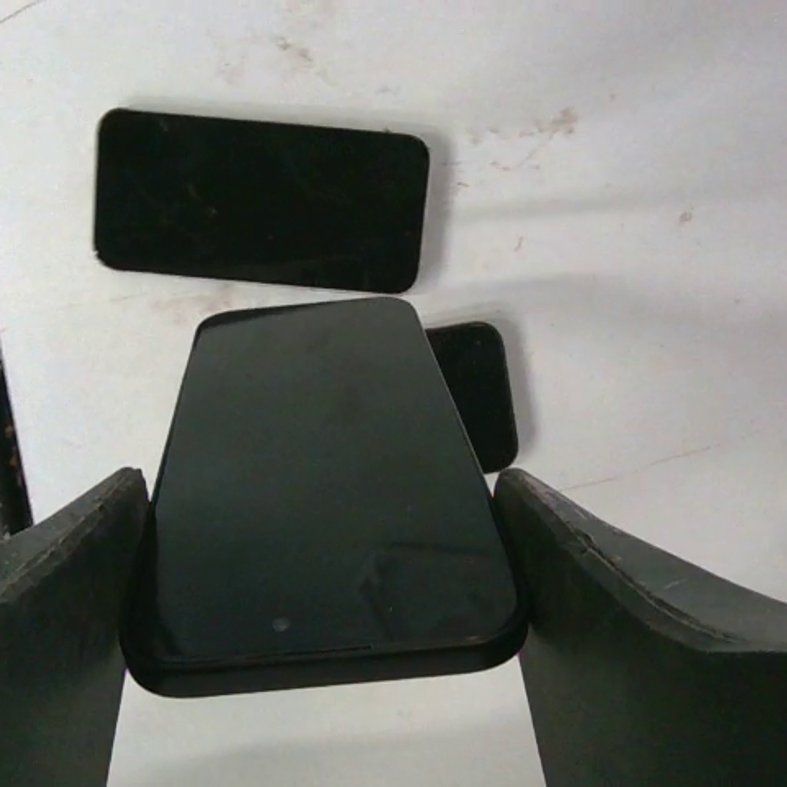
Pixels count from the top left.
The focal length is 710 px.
At full length, the phone at (245,200) measures close to 144 millimeters.
Measured across, the phone at (245,200) comes to 69 millimeters.
